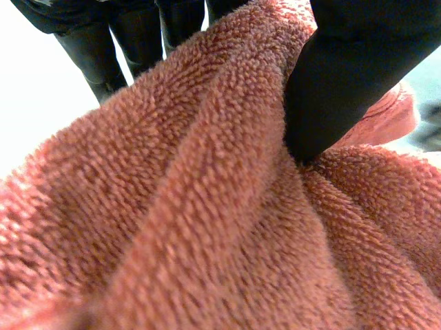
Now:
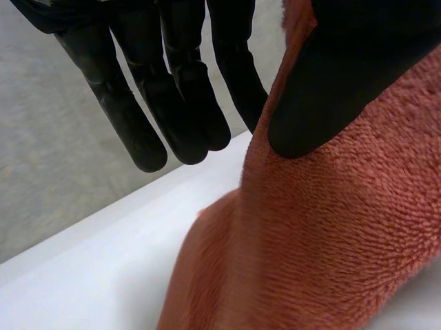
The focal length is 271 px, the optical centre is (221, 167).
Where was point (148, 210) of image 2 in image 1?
out of view
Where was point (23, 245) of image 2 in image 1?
out of view
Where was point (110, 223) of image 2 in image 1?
out of view
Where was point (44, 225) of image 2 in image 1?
out of view
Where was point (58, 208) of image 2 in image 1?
out of view
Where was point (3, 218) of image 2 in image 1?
out of view
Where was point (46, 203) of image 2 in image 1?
out of view
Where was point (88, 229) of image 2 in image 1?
out of view
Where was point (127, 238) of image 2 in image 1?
out of view
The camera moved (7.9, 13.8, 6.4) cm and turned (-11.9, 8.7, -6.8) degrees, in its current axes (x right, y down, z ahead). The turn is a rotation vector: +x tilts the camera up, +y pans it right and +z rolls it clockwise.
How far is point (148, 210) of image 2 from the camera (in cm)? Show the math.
Match in image 1: out of view, so can't triangulate
Depth by eye ≈ 37.0 cm
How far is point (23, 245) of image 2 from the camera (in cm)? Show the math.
Match in image 1: out of view, so can't triangulate
Depth by eye ≈ 46.5 cm
